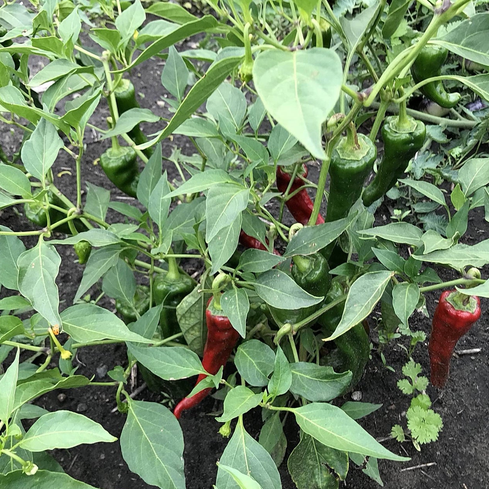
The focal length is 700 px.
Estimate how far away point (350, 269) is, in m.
0.670
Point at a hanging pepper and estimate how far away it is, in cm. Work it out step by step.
Position in the image: (347, 178)
Edges: (330, 266), (354, 124)
Size in the image = √((354 - 330)² + (266 - 124)²) = 144 px
Actual size ≈ 12.5 cm
Distance from the camera = focal length · actual size / size in the image = 700 · 12.5 / 144 = 60.8 cm
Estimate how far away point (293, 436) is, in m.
0.787
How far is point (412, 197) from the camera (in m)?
1.004
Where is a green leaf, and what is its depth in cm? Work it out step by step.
Position in the image: (339, 431)
Edges: (291, 409), (408, 459)
Size in the image = √((408 - 291)² + (459 - 409)²) = 127 px
Actual size ≈ 10.0 cm
Distance from the camera = focal length · actual size / size in the image = 700 · 10.0 / 127 = 55.1 cm
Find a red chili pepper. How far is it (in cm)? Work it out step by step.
Position in the image: (211, 352)
Edges: (178, 419), (226, 317)
Size in the image = √((226 - 178)² + (419 - 317)²) = 113 px
Actual size ≈ 11.2 cm
Distance from the camera = focal length · actual size / size in the image = 700 · 11.2 / 113 = 69.4 cm
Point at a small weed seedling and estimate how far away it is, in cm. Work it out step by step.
Position in the image: (417, 408)
Edges: (411, 359), (420, 449)
Size in the image = √((420 - 411)² + (449 - 359)²) = 90 px
Actual size ≈ 10.0 cm
Distance from the camera = focal length · actual size / size in the image = 700 · 10.0 / 90 = 77.8 cm
